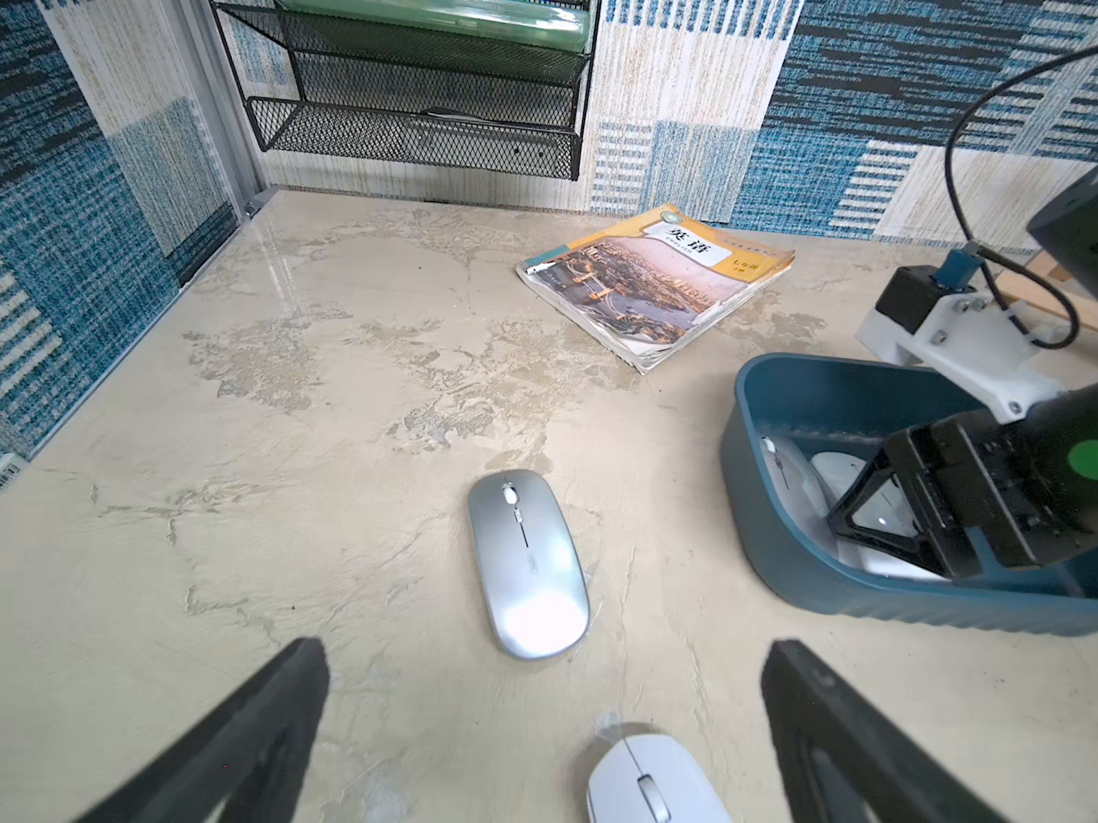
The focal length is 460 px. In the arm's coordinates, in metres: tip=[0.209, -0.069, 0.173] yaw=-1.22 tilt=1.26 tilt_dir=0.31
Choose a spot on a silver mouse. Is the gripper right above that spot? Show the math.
Silver mouse: at (526, 564)
Spot straight below the gripper: (515, 787)
Error right in the image ~ 0.000 m
Error up in the image ~ 0.088 m
Image right, in the arm's axes = (cos(yaw), sin(yaw)) = (cos(-1.22), sin(-1.22)) = (0.344, -0.939)
Image up, in the arm's axes = (-sin(yaw), cos(yaw)) = (0.939, 0.344)
Move = error right * image right + error up * image up = 0.000 * (0.344, -0.939) + 0.088 * (0.939, 0.344) = (0.083, 0.030) m
Goal = tip + move = (0.209, -0.069) + (0.083, 0.030) = (0.292, -0.039) m
Distance to move = sqrt(0.083**2 + 0.030**2) = 0.088 m
Lined up (within 0.02 m)? 0.088 >= 0.02, so no
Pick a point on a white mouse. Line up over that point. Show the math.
White mouse: at (655, 784)
Spot straight below the gripper: (515, 787)
Error right in the image ~ 0.059 m
Error up in the image ~ -0.001 m
Image right, in the arm's axes = (cos(yaw), sin(yaw)) = (cos(-1.22), sin(-1.22)) = (0.344, -0.939)
Image up, in the arm's axes = (-sin(yaw), cos(yaw)) = (0.939, 0.344)
Move = error right * image right + error up * image up = 0.059 * (0.344, -0.939) + (-0.001) * (0.939, 0.344) = (0.019, -0.056) m
Goal = tip + move = (0.209, -0.069) + (0.019, -0.056) = (0.228, -0.125) m
Distance to move = sqrt(0.019**2 + (-0.056)**2) = 0.059 m
Lined up before the move (within 0.02 m)? 0.059 >= 0.02, so no
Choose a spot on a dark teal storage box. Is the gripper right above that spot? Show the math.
Dark teal storage box: at (841, 592)
Spot straight below the gripper: (515, 787)
Error right in the image ~ 0.161 m
Error up in the image ~ 0.069 m
Image right, in the arm's axes = (cos(yaw), sin(yaw)) = (cos(-1.22), sin(-1.22)) = (0.344, -0.939)
Image up, in the arm's axes = (-sin(yaw), cos(yaw)) = (0.939, 0.344)
Move = error right * image right + error up * image up = 0.161 * (0.344, -0.939) + 0.069 * (0.939, 0.344) = (0.120, -0.127) m
Goal = tip + move = (0.209, -0.069) + (0.120, -0.127) = (0.329, -0.196) m
Distance to move = sqrt(0.120**2 + (-0.127)**2) = 0.175 m
Lined up (within 0.02 m)? 0.175 >= 0.02, so no
